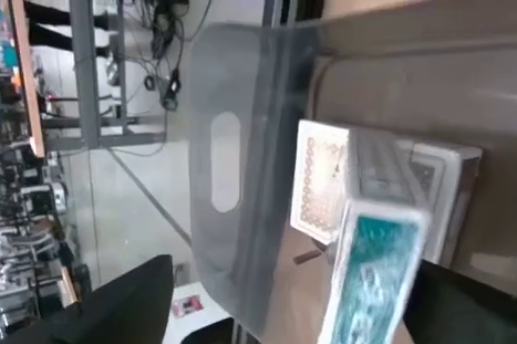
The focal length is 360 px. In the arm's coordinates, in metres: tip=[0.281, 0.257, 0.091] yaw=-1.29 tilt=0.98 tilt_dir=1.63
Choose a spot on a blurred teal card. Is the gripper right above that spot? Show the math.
Blurred teal card: pixel (366, 290)
Where the gripper would land: (439, 224)
Offset right in the image ≈ 0.033 m (as if seen from straight overhead; perspective puts the point's pixel left of the landing spot)
Offset up in the image ≈ 0.004 m
Image right, in the arm's axes = (cos(yaw), sin(yaw)) = (cos(-1.29), sin(-1.29)) = (0.277, -0.961)
Image up, in the arm's axes = (-sin(yaw), cos(yaw)) = (0.961, 0.277)
Move = offset right × image right + offset up × image up = 0.033 × (0.277, -0.961) + 0.004 × (0.961, 0.277) = (0.013, -0.031) m
Target = tip + move = (0.281, 0.257) + (0.013, -0.031) = (0.294, 0.226) m
Distance to move = √(0.013² + (-0.031)²) = 0.034 m
Lined up (within 0.02 m)? 0.034 ≥ 0.02, so no
